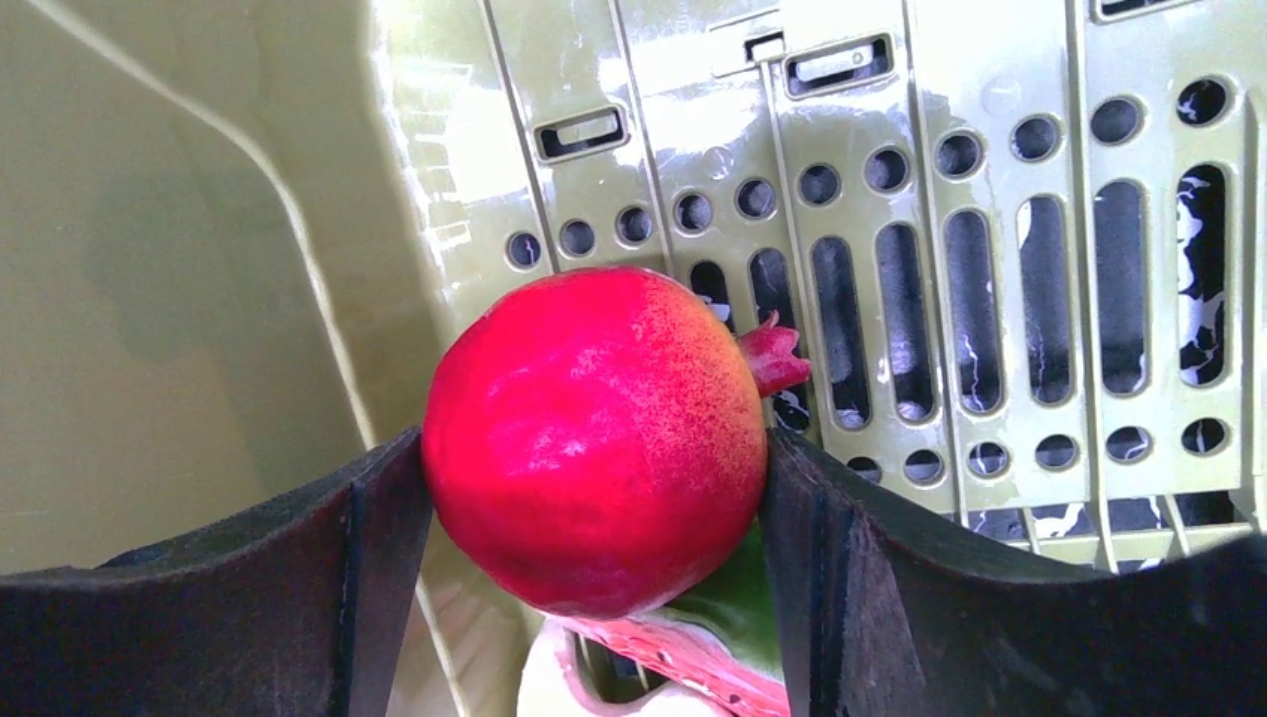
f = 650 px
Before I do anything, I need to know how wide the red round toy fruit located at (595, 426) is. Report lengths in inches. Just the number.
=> 2.6
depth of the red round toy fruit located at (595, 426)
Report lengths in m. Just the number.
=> 0.111
